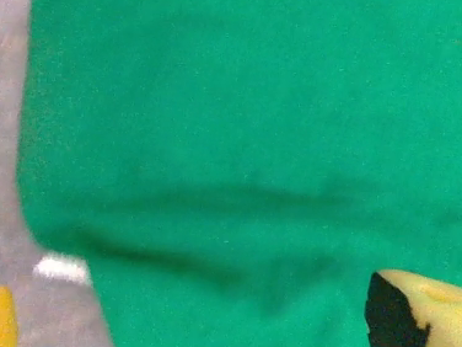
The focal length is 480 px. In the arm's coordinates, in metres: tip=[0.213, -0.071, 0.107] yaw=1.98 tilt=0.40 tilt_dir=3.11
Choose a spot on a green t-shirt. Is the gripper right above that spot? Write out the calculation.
Green t-shirt: pixel (305, 80)
Where the gripper would land: (149, 187)
Gap right in the image ≈ 0.064 m
Gap up in the image ≈ 0.039 m
Image right, in the arm's axes = (cos(yaw), sin(yaw)) = (cos(1.98), sin(1.98)) = (-0.398, 0.917)
Image up, in the arm's axes = (-sin(yaw), cos(yaw)) = (-0.917, -0.398)
Move = gap right × image right + gap up × image up = 0.064 × (-0.398, 0.917) + 0.039 × (-0.917, -0.398) = (-0.061, 0.043) m
Target = tip + move = (0.213, -0.071) + (-0.061, 0.043) = (0.152, -0.028) m
Distance to move = √((-0.061)² + 0.043²) = 0.075 m
Lined up (within 0.02 m)? 0.075 ≥ 0.02, so no
